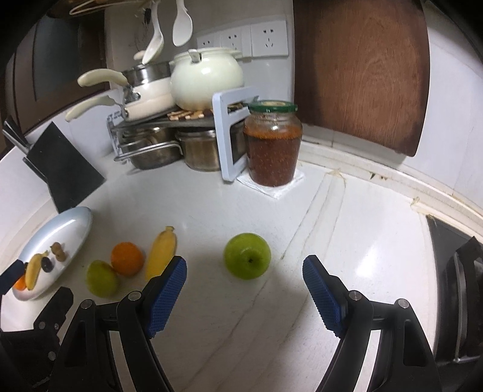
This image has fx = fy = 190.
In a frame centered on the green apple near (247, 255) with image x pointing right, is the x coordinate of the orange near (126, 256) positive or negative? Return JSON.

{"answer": "negative"}

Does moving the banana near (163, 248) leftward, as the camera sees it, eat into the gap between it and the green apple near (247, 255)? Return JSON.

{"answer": "no"}

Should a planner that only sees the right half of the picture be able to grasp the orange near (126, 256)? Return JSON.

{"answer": "no"}

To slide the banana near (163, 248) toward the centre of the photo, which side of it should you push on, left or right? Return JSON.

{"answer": "left"}

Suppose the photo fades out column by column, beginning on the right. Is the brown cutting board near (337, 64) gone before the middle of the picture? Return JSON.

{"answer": "yes"}

